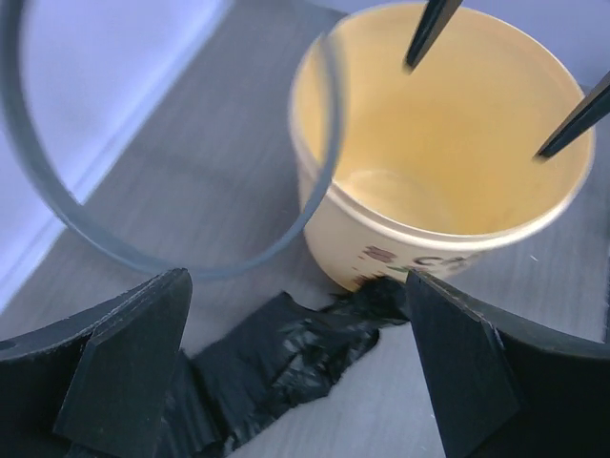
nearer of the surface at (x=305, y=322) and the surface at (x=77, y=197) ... The surface at (x=305, y=322).
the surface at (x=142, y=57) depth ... 574mm.
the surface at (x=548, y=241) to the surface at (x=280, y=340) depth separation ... 154mm.
